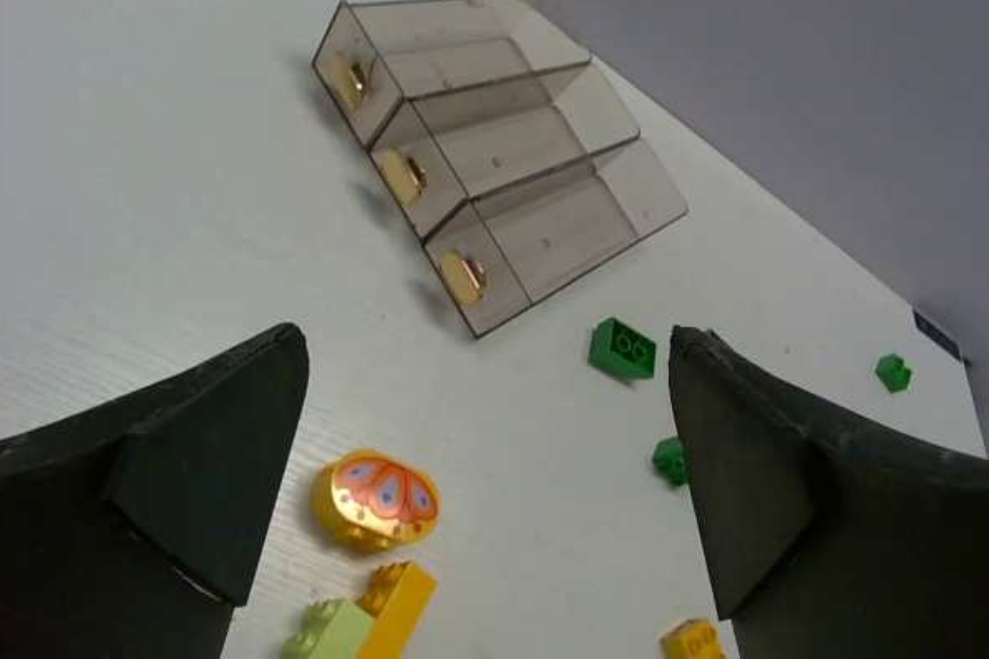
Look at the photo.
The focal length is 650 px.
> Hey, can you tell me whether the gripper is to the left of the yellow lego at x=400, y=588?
No.
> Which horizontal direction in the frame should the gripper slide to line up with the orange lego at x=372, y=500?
Left.
